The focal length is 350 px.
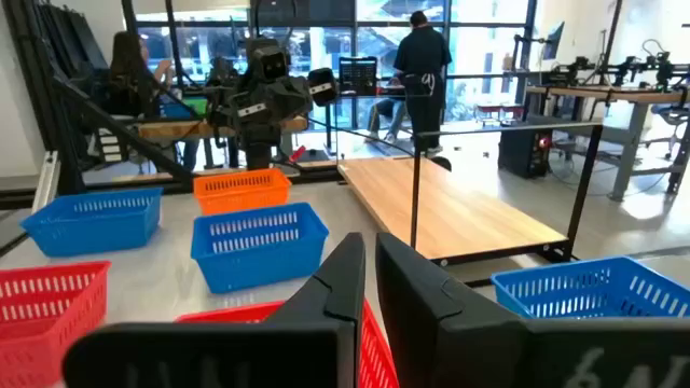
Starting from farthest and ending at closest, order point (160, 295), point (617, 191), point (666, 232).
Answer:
point (617, 191) > point (666, 232) > point (160, 295)

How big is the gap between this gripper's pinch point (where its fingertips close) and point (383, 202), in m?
0.422

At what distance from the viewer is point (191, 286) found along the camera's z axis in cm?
41.1

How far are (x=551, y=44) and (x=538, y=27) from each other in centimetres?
26.0

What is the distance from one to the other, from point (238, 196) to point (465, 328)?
53.9 centimetres

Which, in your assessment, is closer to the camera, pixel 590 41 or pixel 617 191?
pixel 617 191

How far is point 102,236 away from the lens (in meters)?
0.479

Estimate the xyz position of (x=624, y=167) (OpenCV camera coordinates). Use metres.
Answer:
(2.465, -0.243, 3.023)

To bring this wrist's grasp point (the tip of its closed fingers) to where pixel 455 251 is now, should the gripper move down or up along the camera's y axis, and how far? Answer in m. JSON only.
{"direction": "down", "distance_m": 0.043}

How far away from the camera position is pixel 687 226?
7.772ft

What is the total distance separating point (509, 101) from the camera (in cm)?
407.9

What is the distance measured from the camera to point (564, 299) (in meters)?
0.332

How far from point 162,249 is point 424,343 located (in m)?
0.510

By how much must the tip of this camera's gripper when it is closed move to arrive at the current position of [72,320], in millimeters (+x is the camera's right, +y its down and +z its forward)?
(-238, 87, 183)

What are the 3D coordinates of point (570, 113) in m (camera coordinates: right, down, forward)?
(2.265, -0.810, 3.438)

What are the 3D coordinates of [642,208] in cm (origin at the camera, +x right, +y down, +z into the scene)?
(231.5, 10.1, 267.6)

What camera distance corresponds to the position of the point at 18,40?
0.593m

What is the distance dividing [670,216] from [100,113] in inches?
135.34

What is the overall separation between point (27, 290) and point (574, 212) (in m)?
0.587

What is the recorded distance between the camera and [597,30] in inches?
147.70

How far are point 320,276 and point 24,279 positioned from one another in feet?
1.354

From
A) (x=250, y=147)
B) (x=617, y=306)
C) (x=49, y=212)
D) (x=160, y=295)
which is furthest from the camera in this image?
(x=250, y=147)

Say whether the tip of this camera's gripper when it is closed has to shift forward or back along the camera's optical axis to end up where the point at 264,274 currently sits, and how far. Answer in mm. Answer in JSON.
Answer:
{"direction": "forward", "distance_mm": 292}

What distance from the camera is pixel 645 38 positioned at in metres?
3.473

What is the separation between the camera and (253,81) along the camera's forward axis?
58.4 centimetres

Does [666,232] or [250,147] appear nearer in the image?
[250,147]

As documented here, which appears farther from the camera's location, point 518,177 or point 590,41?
point 590,41
